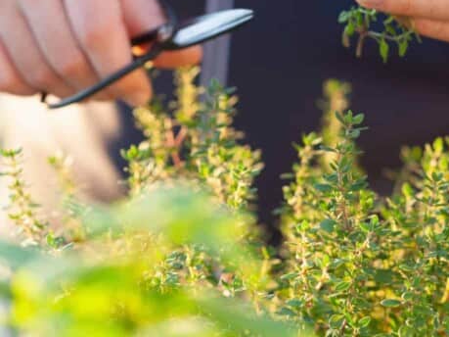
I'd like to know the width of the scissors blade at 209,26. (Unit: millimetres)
14 millimetres.

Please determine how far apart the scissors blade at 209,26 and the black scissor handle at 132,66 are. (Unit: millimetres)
54 millimetres.

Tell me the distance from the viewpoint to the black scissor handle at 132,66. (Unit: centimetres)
78.3 centimetres.

